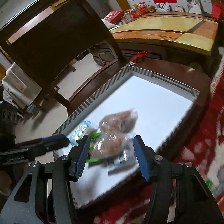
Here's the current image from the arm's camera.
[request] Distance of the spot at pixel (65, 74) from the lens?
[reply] 2057 mm
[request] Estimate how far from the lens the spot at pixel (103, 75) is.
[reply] 417 mm
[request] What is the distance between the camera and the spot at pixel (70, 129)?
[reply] 302 mm
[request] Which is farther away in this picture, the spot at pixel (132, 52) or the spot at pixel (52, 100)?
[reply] the spot at pixel (52, 100)
